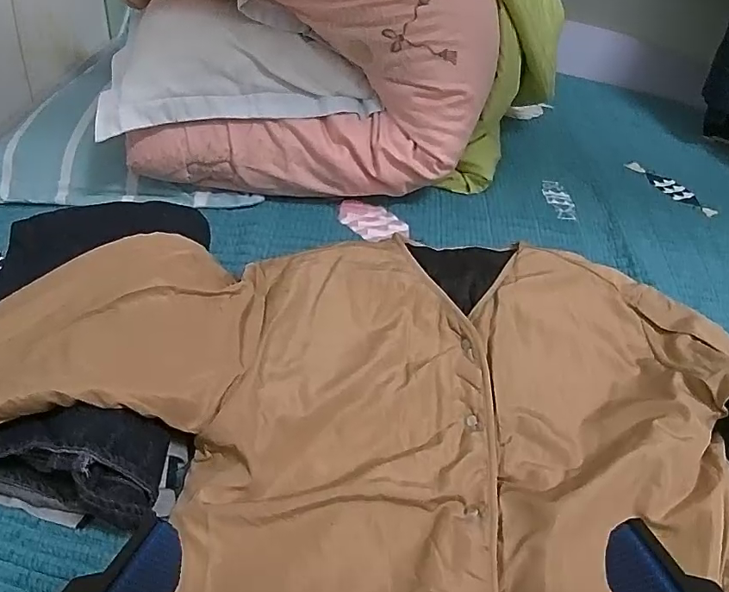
Can you tell how far the tan jacket at (392, 474) is from the camera? Tell me briefly.
Answer:
Along the camera's viewing axis, the tan jacket at (392, 474) is 0.377 m out.
Estimate how far from the lens the teal bed at (694, 268) is. Tell me briefly.
Answer:
The estimated depth of the teal bed at (694, 268) from the camera is 0.626 m.
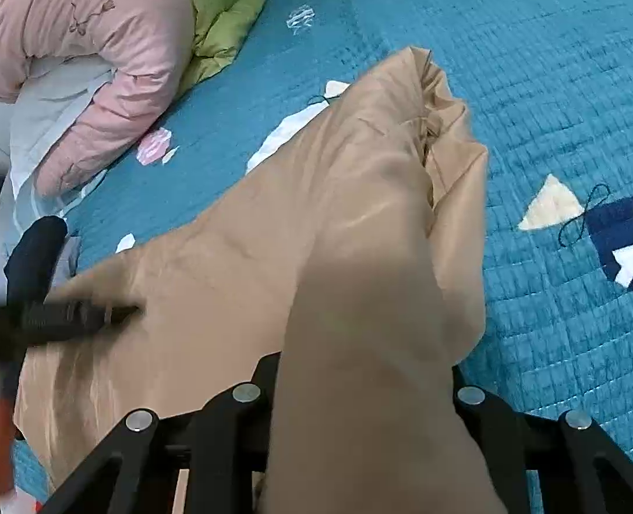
Can you tell how far the quilt at (615, 62) is from the camera? Tell me briefly.
Answer:
Along the camera's viewing axis, the quilt at (615, 62) is 0.159 m out.
Estimate how far from the lens the spot at (91, 213) is. Tell me briefly.
Answer:
The estimated depth of the spot at (91, 213) from the camera is 0.513 m.
